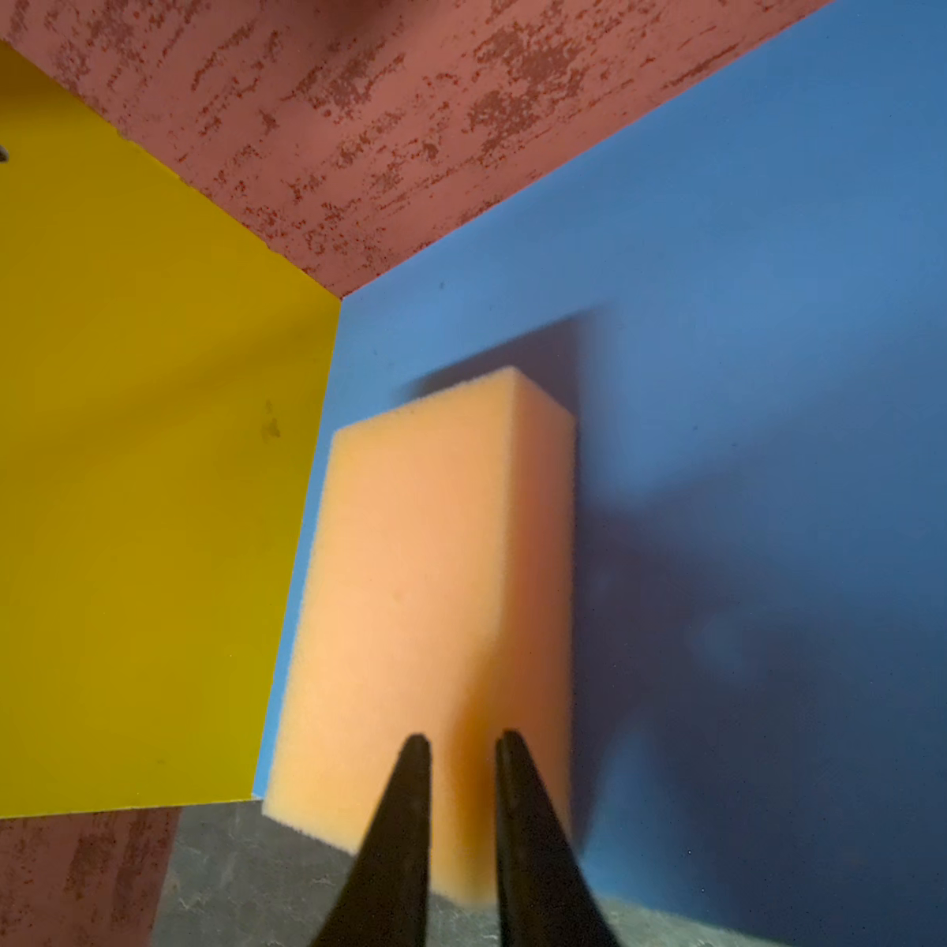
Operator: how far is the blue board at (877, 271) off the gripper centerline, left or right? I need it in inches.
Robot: 3.6 inches right.
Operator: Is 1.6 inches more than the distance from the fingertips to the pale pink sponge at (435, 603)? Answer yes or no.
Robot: Yes.
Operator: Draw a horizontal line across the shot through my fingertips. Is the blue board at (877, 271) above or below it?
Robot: Above.
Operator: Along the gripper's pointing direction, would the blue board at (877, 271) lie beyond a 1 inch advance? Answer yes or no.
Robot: Yes.
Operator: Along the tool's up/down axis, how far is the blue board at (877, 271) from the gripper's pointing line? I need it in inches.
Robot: 2.8 inches up.
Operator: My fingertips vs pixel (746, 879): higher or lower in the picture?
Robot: Higher.
